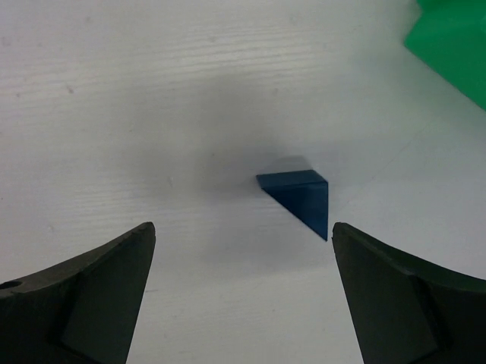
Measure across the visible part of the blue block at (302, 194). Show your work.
Real size ≈ 3.1 cm
Endpoints: (289, 211), (319, 174)
Size in the image = sqrt((319 - 289)^2 + (211 - 174)^2) = 48 px
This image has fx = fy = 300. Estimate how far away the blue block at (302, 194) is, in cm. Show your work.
Depth = focal length * real size / size in the image = 300 * 3.1 / 48 = 19.4 cm
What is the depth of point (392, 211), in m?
0.215
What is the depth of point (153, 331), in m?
0.233
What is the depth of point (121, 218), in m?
0.201
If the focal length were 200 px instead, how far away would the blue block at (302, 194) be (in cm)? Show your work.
Depth = focal length * real size / size in the image = 200 * 3.1 / 48 = 12.9 cm
